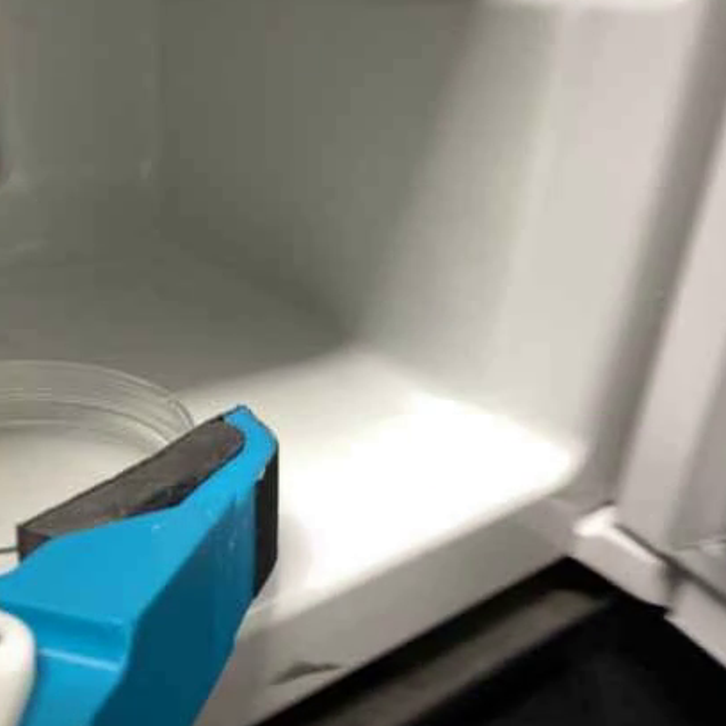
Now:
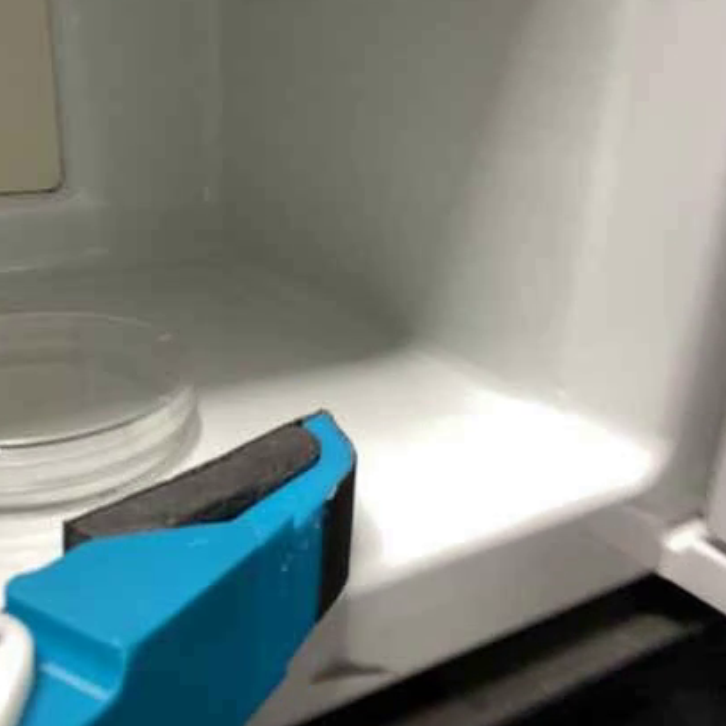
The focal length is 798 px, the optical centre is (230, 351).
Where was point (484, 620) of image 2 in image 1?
[424, 611]
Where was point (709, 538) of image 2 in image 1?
[617, 524]
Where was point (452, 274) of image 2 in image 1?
[388, 278]
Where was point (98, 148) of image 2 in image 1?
[33, 137]
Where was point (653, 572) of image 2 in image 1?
[568, 555]
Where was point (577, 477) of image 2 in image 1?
[505, 476]
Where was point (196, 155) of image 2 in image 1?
[132, 144]
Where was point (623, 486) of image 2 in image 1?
[544, 485]
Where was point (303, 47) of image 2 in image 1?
[241, 44]
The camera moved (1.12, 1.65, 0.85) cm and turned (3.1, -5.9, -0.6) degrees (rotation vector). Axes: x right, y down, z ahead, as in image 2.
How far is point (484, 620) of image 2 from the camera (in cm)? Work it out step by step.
Match in image 1: (424, 611)
Lens distortion: small
Corrected for the turn = (424, 611) rotated by (-3.1, 5.9, 0.6) degrees = (515, 671)
Parallax in y = 671 − 620 = 51 px
Pixels from centre = 671 − 351 = 320 px
Depth = (focal length × move down − pixels from centre × move ahead) / parallax = (798 × 1.65 − 320 × 0.85) / 51 = (1316.7 − 272) / 51 = 1044.7 / 51 = 20.5 cm
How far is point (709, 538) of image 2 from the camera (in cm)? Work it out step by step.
Match in image 1: (617, 524)
Lens distortion: small
Corrected for the turn = (617, 524) rotated by (-3.1, 5.9, 0.6) degrees = (728, 586)
Parallax in y = 586 − 538 = 48 px
Pixels from centre = 586 − 351 = 235 px
Depth = (focal length × move down − pixels from centre × move ahead) / parallax = (798 × 1.65 − 235 × 0.85) / 48 = (1316.7 − 199.75) / 48 = 1116.95 / 48 = 23.3 cm
